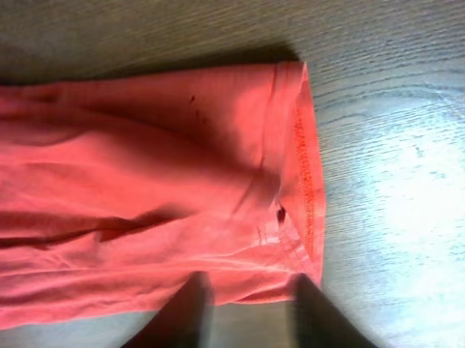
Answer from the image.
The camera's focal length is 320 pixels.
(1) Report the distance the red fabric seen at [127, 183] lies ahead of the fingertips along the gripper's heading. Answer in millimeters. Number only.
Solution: 110
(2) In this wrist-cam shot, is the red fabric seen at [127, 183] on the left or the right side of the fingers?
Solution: left
